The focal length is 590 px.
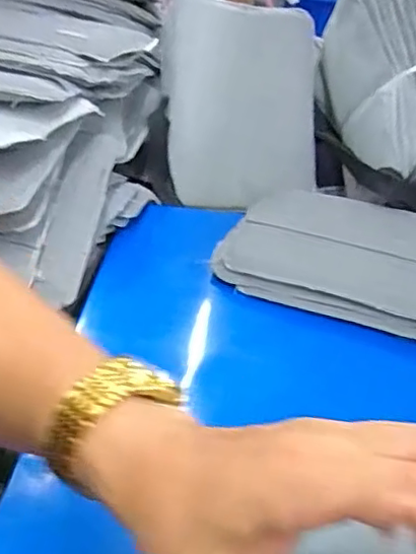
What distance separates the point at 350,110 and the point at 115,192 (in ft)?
1.491

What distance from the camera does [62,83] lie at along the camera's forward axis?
0.663 metres

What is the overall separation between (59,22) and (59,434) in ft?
2.810

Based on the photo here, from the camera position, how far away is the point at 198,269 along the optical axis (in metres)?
0.729

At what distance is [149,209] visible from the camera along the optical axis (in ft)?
2.880

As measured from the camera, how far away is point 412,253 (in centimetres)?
71.2

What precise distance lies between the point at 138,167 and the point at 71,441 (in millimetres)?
744

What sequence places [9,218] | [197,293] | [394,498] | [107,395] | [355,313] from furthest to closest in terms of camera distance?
[197,293] → [355,313] → [9,218] → [107,395] → [394,498]

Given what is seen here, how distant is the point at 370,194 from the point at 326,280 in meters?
0.247

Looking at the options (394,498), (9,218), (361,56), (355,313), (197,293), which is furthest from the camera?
(361,56)

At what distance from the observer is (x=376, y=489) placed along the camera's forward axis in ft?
0.624

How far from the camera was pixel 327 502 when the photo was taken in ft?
0.637

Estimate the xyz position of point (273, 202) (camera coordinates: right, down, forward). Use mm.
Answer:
(94, -106, 828)

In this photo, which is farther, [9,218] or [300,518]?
[9,218]

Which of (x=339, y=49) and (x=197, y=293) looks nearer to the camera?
(x=197, y=293)

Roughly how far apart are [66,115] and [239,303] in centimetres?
28.7

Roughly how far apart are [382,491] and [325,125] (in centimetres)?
95.3

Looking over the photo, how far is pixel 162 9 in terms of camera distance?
1.024m

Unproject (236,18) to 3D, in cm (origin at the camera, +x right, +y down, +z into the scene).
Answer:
(5.3, -45.1, 103.1)

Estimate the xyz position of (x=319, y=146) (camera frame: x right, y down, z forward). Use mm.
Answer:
(206, -240, 1068)

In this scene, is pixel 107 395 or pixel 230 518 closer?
pixel 230 518

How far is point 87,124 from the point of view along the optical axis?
29.73 inches

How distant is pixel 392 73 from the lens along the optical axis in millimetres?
866
